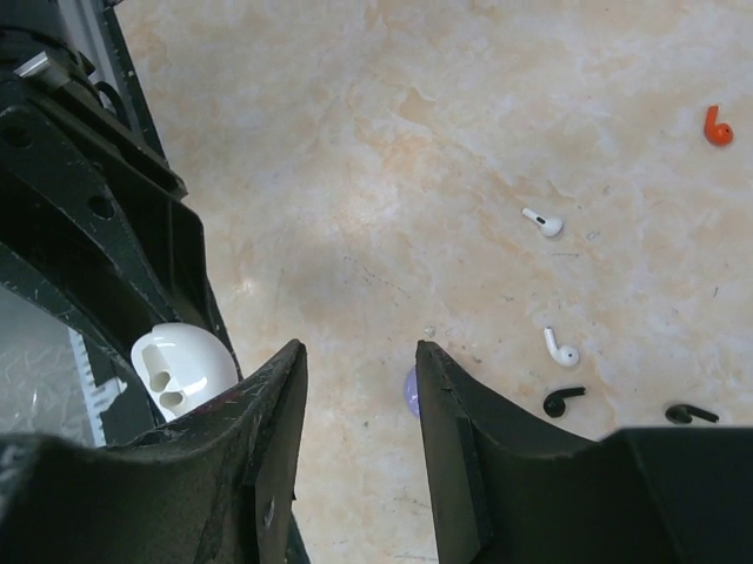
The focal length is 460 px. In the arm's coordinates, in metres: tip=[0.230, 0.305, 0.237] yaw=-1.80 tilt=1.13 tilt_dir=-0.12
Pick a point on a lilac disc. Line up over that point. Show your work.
Lilac disc: at (406, 388)
Spot straight below the gripper: (432, 378)
Gap right in the image ≈ -0.020 m
Gap up in the image ≈ -0.009 m
Image right, in the arm's axes = (cos(yaw), sin(yaw)) = (cos(-1.80), sin(-1.80)) = (-0.227, -0.974)
Image up, in the arm's axes = (-sin(yaw), cos(yaw)) = (0.974, -0.227)
Move = gap right × image right + gap up × image up = -0.020 × (-0.227, -0.974) + (-0.009) × (0.974, -0.227) = (-0.004, 0.022) m
New position = tip + move = (0.230, 0.305) + (-0.004, 0.022) = (0.226, 0.327) m
Length of the move = √((-0.004)² + 0.022²) = 0.022 m
Already lined up (within 0.02 m)? 0.022 ≥ 0.02, so no
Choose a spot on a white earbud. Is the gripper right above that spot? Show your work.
White earbud: at (566, 355)
Spot straight below the gripper: (432, 378)
Gap right in the image ≈ 0.097 m
Gap up in the image ≈ 0.014 m
Image right, in the arm's axes = (cos(yaw), sin(yaw)) = (cos(-1.80), sin(-1.80)) = (-0.227, -0.974)
Image up, in the arm's axes = (-sin(yaw), cos(yaw)) = (0.974, -0.227)
Move = gap right × image right + gap up × image up = 0.097 × (-0.227, -0.974) + 0.014 × (0.974, -0.227) = (-0.008, -0.098) m
New position = tip + move = (0.230, 0.305) + (-0.008, -0.098) = (0.222, 0.207) m
Length of the move = √((-0.008)² + (-0.098)²) = 0.098 m
Lined up (within 0.02 m)? 0.098 ≥ 0.02, so no
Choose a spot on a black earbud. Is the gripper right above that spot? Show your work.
Black earbud: at (555, 405)
Spot straight below the gripper: (432, 378)
Gap right in the image ≈ 0.088 m
Gap up in the image ≈ -0.022 m
Image right, in the arm's axes = (cos(yaw), sin(yaw)) = (cos(-1.80), sin(-1.80)) = (-0.227, -0.974)
Image up, in the arm's axes = (-sin(yaw), cos(yaw)) = (0.974, -0.227)
Move = gap right × image right + gap up × image up = 0.088 × (-0.227, -0.974) + (-0.022) × (0.974, -0.227) = (-0.041, -0.081) m
New position = tip + move = (0.230, 0.305) + (-0.041, -0.081) = (0.189, 0.224) m
Length of the move = √((-0.041)² + (-0.081)²) = 0.091 m
Lined up (within 0.02 m)? 0.091 ≥ 0.02, so no
